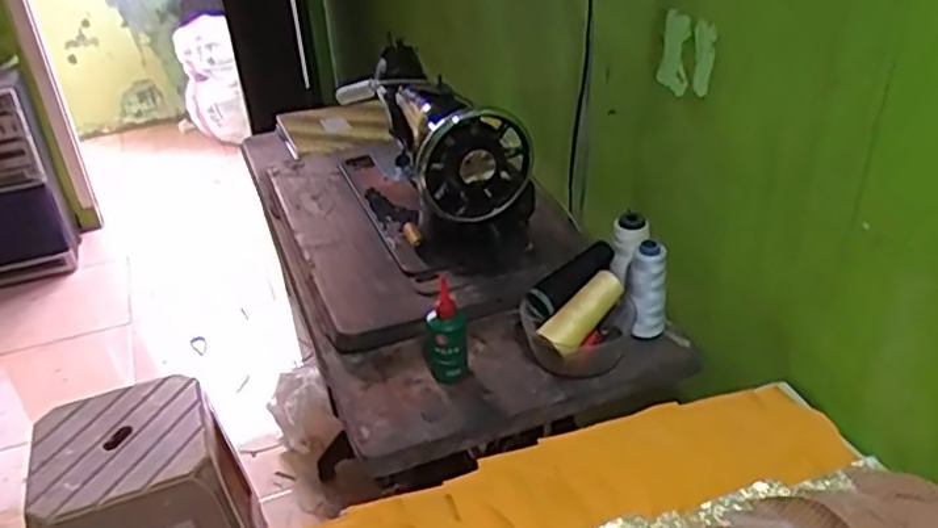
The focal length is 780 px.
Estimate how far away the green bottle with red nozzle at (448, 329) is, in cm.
82.7
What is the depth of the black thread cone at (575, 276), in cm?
85.9
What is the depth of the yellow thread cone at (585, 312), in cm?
83.3
